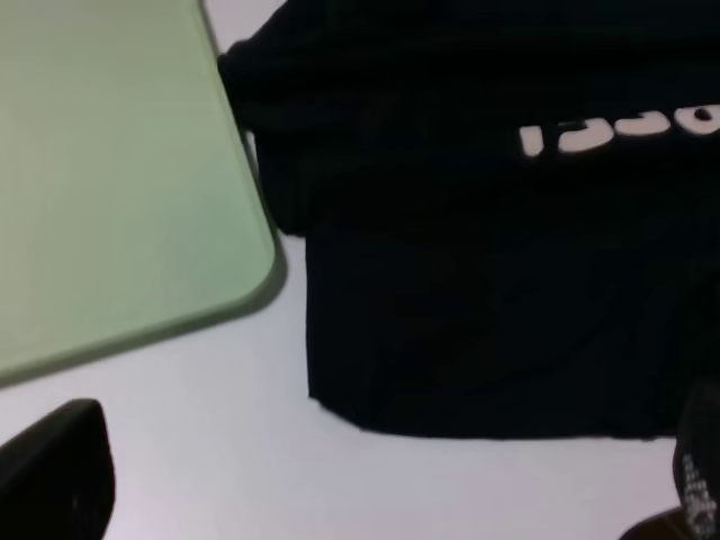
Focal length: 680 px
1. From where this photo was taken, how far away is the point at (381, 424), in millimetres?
About 358 millimetres
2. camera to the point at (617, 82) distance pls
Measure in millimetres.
About 477 millimetres
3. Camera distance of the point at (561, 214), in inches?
About 16.4 inches
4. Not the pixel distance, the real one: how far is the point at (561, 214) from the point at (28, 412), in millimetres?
About 322 millimetres
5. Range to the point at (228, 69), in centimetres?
About 49.2 centimetres
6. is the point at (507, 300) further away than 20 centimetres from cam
Yes
